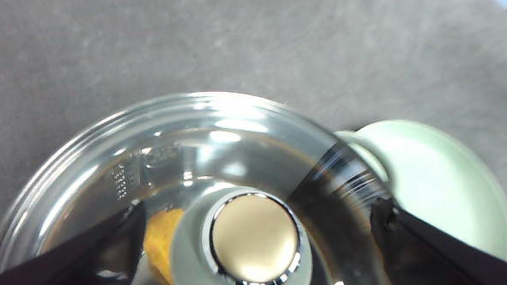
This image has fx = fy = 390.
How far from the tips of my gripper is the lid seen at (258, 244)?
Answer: It's 48 mm.
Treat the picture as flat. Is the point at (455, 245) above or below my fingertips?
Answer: The point at (455, 245) appears below the fingertips in the picture.
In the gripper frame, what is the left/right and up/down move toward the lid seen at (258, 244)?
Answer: Move 1 mm to the left and 36 mm down.
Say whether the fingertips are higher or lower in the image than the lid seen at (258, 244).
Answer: In the image, the fingertips appear higher than the lid seen at (258, 244).
